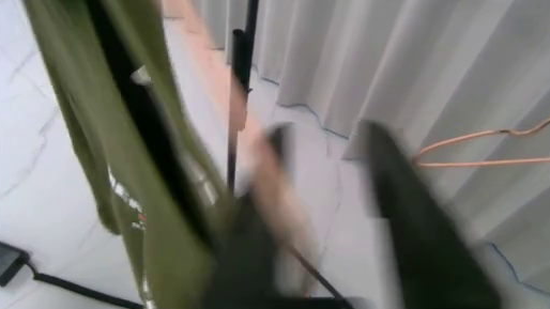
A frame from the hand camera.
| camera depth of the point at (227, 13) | 157 centimetres |
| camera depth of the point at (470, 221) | 124 centimetres |
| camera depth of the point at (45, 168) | 126 centimetres |
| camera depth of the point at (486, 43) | 89 centimetres |
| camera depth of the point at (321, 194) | 135 centimetres |
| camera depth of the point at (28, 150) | 129 centimetres |
